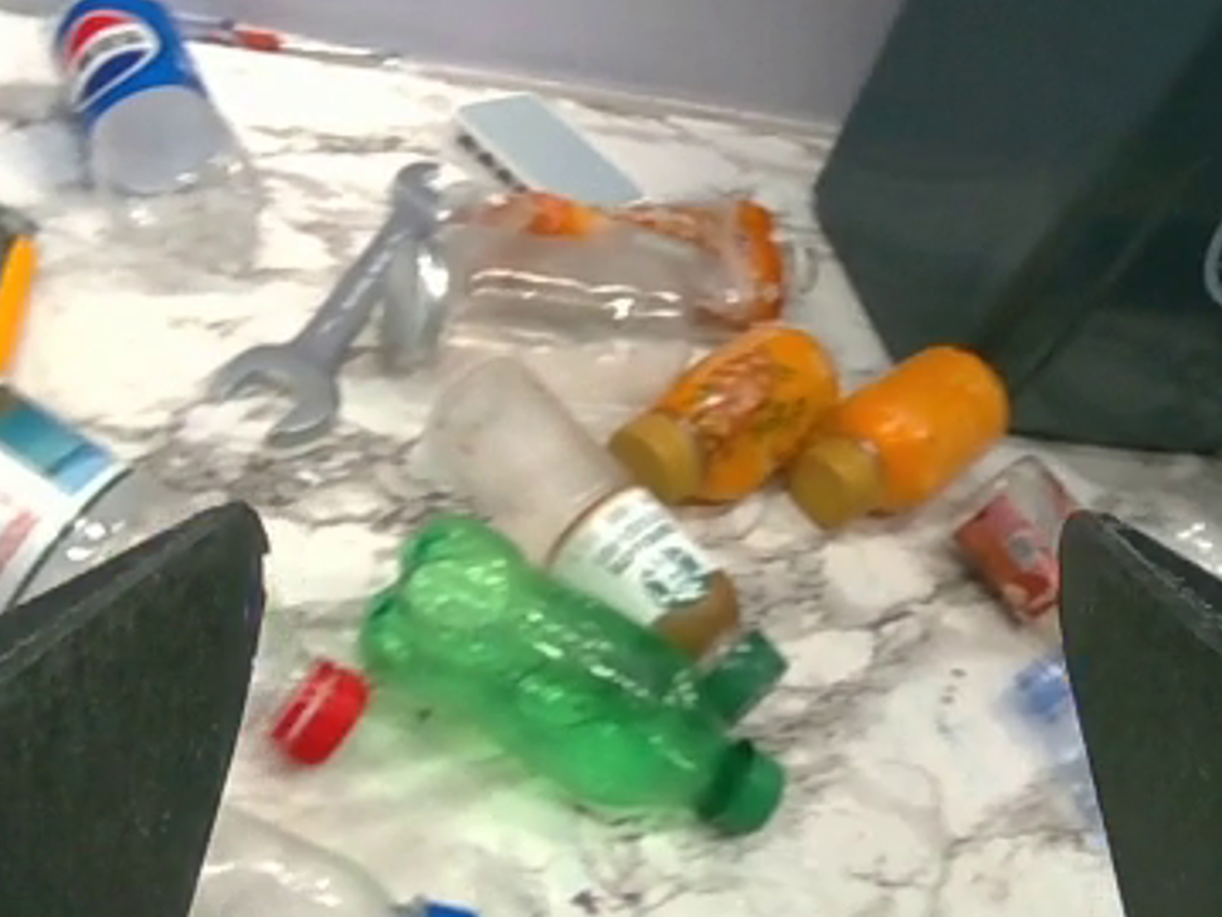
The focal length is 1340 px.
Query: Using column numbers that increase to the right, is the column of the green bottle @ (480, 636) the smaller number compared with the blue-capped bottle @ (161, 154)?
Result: No
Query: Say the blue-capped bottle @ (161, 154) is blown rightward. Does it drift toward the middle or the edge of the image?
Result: The middle
